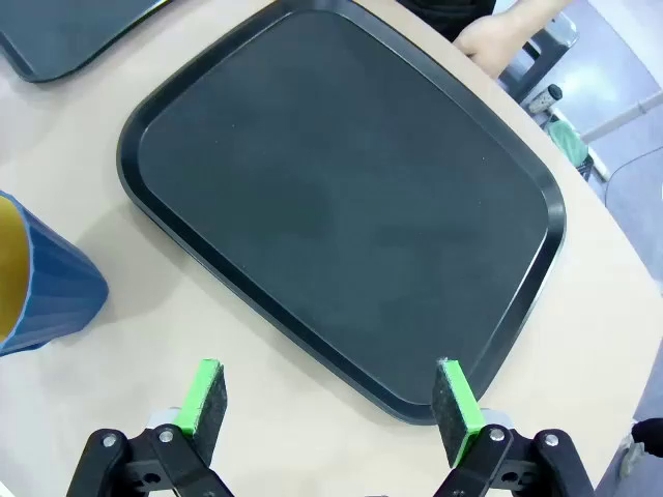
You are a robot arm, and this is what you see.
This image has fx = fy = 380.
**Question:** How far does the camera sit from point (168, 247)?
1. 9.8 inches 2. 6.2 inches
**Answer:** 1

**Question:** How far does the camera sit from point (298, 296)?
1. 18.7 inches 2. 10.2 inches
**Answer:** 2

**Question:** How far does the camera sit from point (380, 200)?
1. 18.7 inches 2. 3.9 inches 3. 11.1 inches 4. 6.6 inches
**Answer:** 3

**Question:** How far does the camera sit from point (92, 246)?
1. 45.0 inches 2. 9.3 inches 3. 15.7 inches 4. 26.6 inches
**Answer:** 2

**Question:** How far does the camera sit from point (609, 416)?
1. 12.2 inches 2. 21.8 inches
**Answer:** 1

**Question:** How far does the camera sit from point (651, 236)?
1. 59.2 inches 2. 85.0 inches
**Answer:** 1

